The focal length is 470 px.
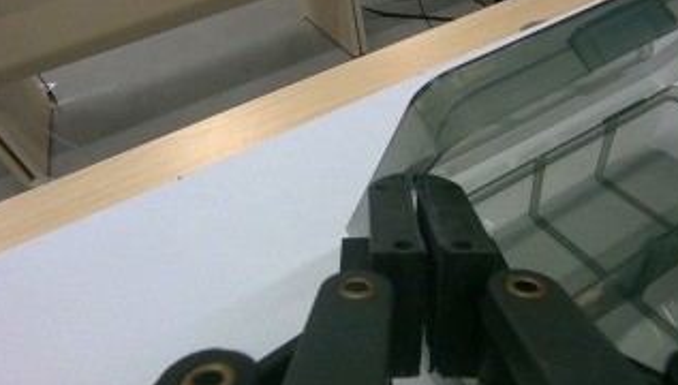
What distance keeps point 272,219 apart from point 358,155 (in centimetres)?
7.2

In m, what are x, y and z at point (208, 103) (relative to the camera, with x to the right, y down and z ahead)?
(-0.481, -0.332, 1.759)

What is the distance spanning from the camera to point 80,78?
2.11 metres

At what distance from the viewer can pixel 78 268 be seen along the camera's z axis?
28.4 centimetres

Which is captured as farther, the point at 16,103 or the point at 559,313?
the point at 16,103

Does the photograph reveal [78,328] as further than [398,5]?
No

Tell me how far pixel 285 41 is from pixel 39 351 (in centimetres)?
194.6

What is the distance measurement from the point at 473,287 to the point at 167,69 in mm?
2168

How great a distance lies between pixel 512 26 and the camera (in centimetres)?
44.3

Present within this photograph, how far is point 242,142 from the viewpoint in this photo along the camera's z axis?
1.262 ft

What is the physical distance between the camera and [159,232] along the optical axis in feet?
0.97

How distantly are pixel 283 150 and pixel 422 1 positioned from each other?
6.409ft

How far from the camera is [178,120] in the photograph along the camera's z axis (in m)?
1.70

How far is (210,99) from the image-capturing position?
177.5cm

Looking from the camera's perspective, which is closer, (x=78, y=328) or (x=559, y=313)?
(x=559, y=313)

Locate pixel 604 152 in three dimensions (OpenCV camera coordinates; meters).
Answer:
(0.147, -0.022, 0.245)

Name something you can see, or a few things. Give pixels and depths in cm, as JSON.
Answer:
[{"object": "tray", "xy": [668, 191], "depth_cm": 23.7}]

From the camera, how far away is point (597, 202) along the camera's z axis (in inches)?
9.47
